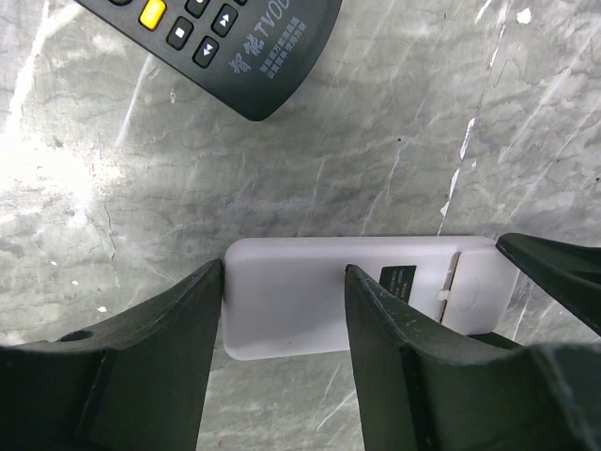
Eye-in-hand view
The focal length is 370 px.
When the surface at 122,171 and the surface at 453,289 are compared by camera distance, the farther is the surface at 453,289.
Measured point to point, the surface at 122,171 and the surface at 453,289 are 14.9 cm apart.
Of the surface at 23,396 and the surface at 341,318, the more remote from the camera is the surface at 341,318.
